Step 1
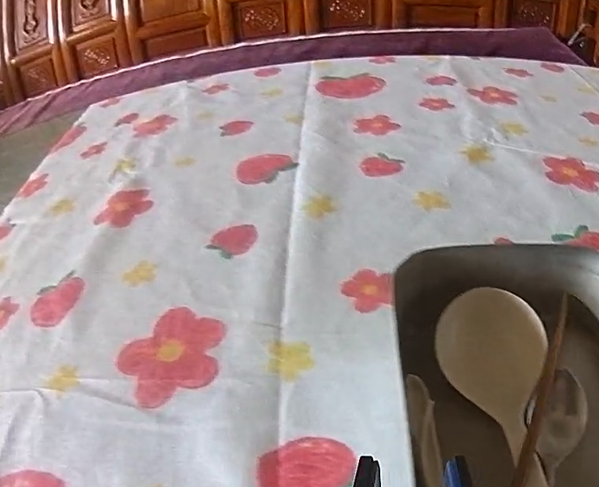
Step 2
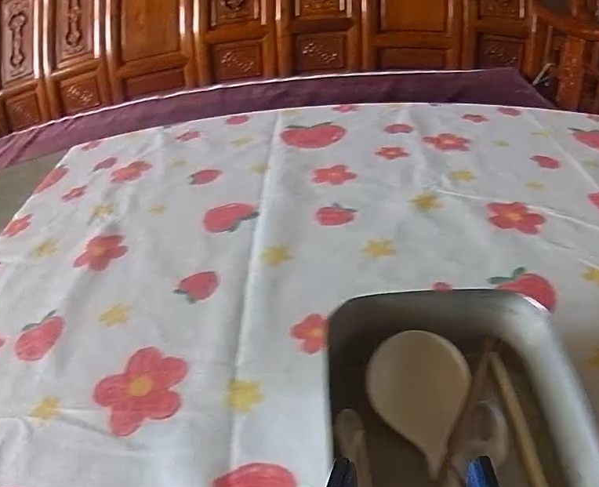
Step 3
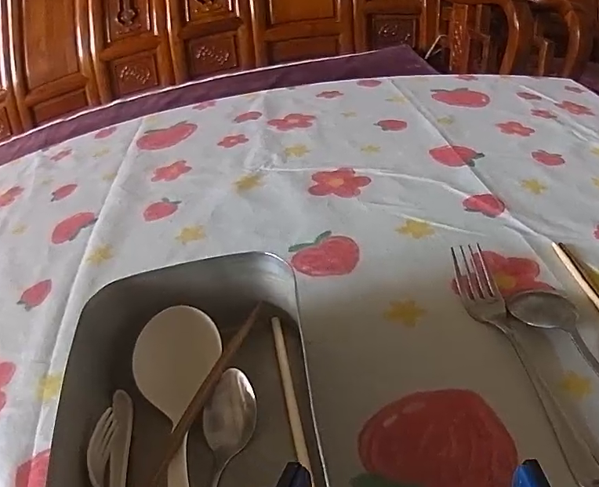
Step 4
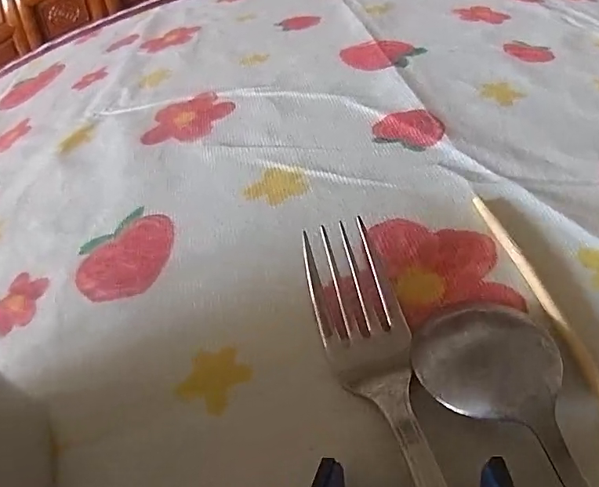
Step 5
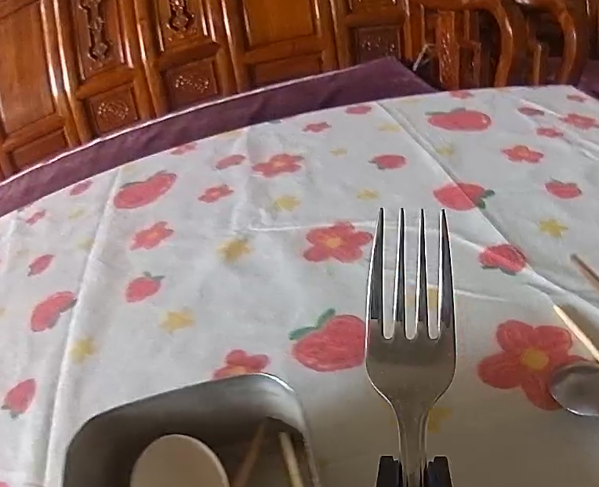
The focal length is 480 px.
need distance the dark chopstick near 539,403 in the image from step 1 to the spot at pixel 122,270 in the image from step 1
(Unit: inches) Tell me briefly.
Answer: Somewhere around 11.3 inches.
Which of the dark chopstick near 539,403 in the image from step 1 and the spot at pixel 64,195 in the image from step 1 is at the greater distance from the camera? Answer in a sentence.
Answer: The spot at pixel 64,195 in the image from step 1 is farther.
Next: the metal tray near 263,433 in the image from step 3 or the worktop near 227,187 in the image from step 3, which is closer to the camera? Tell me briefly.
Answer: Closer: the metal tray
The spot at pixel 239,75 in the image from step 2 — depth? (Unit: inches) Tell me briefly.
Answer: Depth: 50.1 inches.
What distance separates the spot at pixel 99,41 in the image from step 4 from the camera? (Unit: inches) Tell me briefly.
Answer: Looks like 17.9 inches.
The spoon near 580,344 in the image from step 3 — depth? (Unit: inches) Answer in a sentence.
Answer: The camera is 9.7 inches from the spoon near 580,344 in the image from step 3.
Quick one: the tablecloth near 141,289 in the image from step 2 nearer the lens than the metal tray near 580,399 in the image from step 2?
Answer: no
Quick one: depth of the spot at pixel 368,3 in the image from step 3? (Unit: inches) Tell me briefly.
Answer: Somewhere near 47.4 inches.
